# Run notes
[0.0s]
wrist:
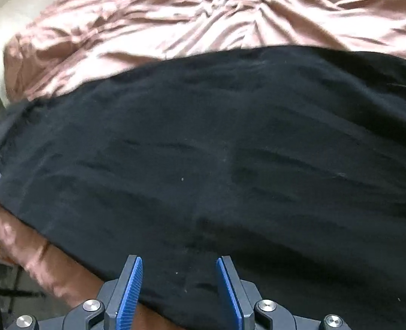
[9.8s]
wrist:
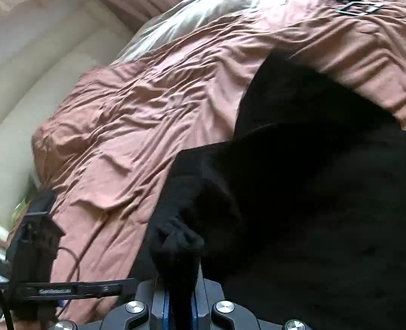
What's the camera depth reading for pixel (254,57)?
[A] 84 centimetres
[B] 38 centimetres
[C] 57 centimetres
C
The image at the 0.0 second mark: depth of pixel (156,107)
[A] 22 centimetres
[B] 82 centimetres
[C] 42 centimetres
A
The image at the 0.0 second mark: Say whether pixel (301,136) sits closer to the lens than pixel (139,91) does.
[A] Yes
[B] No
A
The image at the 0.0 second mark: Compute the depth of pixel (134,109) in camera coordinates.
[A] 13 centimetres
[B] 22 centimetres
B
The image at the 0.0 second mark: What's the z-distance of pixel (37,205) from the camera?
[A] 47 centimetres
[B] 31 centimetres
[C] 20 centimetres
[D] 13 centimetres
C
